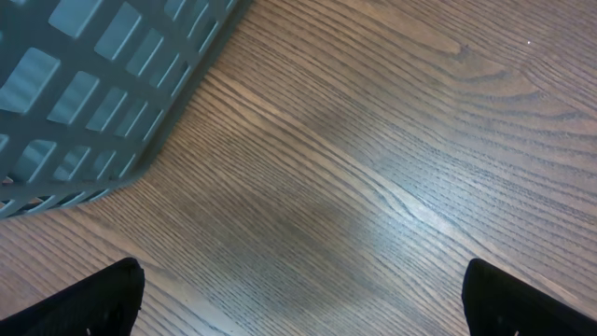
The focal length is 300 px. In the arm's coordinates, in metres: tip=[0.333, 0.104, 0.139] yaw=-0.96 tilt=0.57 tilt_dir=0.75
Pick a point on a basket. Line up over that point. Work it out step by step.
Basket: at (106, 60)
Going straight down, the gripper lands at: (314, 231)
Gap right in the picture: about -0.092 m
Gap up in the picture: about 0.088 m
Picture right, in the arm's axes = (cos(yaw), sin(yaw)) = (cos(-0.96), sin(-0.96)) = (0.574, -0.819)
Picture up, in the arm's axes = (-sin(yaw), cos(yaw)) = (0.819, 0.574)
Move = gap right * picture right + gap up * picture up = -0.092 * (0.574, -0.819) + 0.088 * (0.819, 0.574) = (0.019, 0.126) m
Target = tip + move = (0.333, 0.104) + (0.019, 0.126) = (0.352, 0.230) m
Length of the move = sqrt(0.019^2 + 0.126^2) = 0.127 m
Lined up before the move (within 0.02 m)? 0.127 >= 0.02, so no
